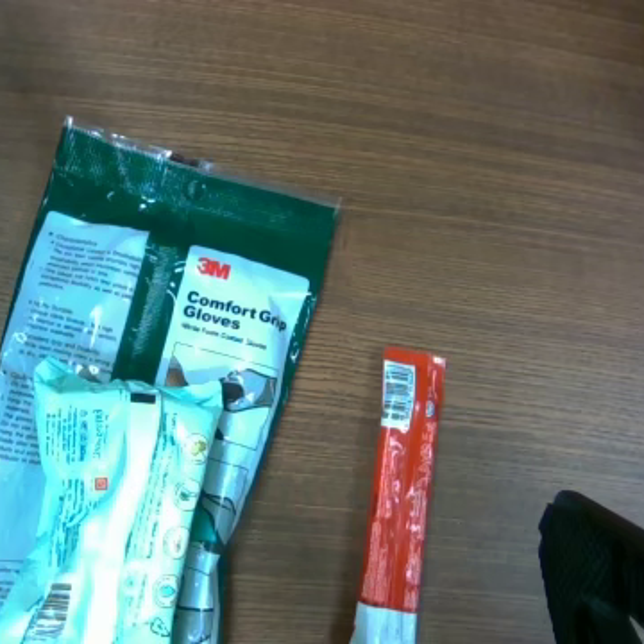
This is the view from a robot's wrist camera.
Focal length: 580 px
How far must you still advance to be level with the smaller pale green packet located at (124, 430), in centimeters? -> 12.3 centimeters
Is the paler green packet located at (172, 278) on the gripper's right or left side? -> left
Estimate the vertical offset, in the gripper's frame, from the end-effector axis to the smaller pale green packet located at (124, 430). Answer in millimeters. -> down: 71 millimeters
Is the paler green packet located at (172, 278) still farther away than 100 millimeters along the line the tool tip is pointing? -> yep
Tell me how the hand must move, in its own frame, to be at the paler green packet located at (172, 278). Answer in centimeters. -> left: 3.1 centimeters / down: 2.8 centimeters / forward: 18.2 centimeters
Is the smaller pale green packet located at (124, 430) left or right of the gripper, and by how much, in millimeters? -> left: 47 millimeters
